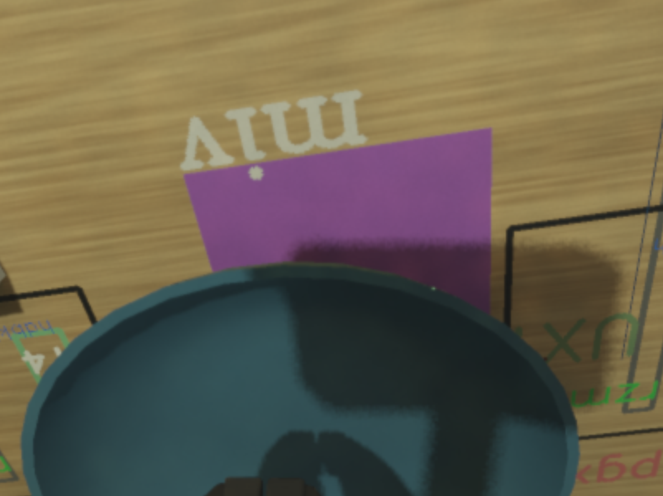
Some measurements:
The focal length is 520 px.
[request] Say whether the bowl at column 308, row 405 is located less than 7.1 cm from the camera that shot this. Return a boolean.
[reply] false
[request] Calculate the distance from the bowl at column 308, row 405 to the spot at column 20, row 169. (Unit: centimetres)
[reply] 10.6
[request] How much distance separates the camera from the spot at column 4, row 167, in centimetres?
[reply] 12.6
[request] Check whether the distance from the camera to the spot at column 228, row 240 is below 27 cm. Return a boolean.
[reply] true
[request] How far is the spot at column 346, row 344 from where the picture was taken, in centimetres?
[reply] 15.3
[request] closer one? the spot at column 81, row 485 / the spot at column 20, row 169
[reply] spot at column 20, row 169
